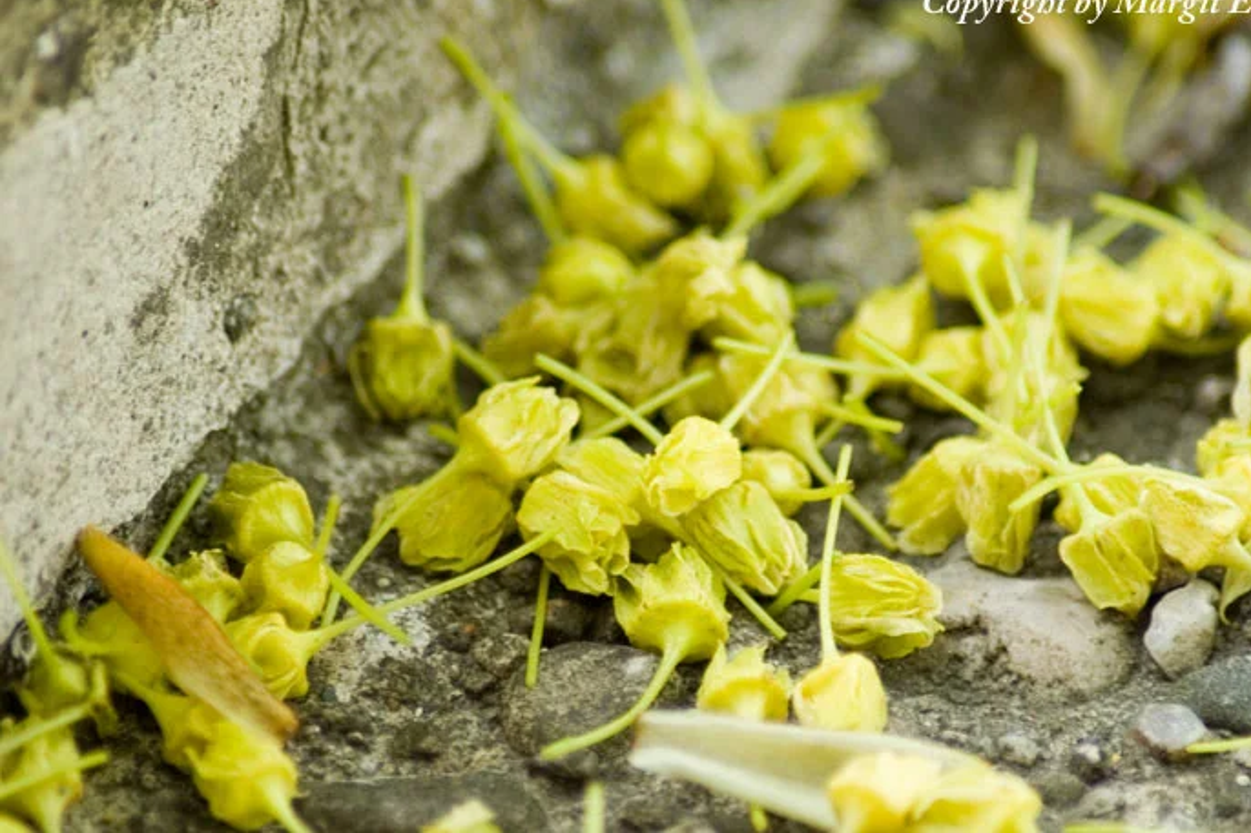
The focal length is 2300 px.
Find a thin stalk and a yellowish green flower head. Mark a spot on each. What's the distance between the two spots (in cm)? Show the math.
Thin stalk: at (830, 562), depth ≈ 14.0 cm
Yellowish green flower head: at (578, 531), depth ≈ 14.2 cm
Offset across the image ≈ 1.6 cm
Depth offset = 14.2 - 14.0 = 0.2 cm
Straight-line distance = √(offset across the image² + depth offset²) = √(1.6² + 0.2²) = 1.6 cm
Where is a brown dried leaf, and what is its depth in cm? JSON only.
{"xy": [185, 637], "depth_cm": 13.1}
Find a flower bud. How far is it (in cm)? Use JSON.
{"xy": [449, 520], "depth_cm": 14.6}
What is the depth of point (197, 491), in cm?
14.3
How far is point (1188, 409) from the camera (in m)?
0.16
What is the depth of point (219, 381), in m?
0.15
